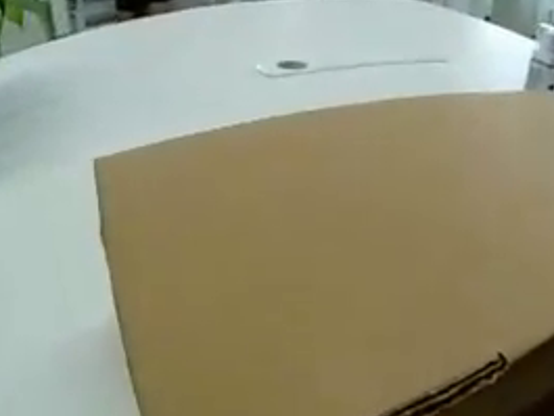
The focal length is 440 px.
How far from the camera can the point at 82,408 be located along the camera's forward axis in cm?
18.1

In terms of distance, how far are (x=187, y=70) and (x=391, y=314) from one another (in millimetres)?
542

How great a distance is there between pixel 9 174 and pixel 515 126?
16.40 inches

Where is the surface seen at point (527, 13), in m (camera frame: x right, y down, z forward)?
(2.601, -2.227, 3.885)

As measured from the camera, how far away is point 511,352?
0.090 meters

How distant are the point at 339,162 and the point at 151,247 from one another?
7.5 centimetres

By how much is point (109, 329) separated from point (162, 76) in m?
0.422

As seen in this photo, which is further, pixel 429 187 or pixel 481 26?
pixel 481 26

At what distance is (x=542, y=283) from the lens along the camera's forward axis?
10.9cm

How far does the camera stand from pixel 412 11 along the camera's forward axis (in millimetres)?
987

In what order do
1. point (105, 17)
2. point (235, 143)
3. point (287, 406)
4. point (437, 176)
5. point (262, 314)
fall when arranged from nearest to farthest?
point (287, 406), point (262, 314), point (437, 176), point (235, 143), point (105, 17)

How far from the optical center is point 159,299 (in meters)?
0.109

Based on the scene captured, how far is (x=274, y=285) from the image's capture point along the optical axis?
11.1 centimetres

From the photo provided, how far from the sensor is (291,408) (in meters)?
0.082

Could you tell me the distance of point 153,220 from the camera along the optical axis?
137mm

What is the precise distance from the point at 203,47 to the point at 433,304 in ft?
2.160

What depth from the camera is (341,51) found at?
0.631 meters

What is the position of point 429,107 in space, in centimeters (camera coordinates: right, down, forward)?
(7.5, -5.2, 20.8)

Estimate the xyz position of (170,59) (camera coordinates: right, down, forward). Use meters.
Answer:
(-0.159, -0.227, 0.629)

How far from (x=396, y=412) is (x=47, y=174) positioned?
37.7 centimetres

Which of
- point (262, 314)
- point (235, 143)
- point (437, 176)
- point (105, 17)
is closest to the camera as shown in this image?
point (262, 314)

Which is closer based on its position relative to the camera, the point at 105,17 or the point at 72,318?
the point at 72,318

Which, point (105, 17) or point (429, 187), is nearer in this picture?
point (429, 187)
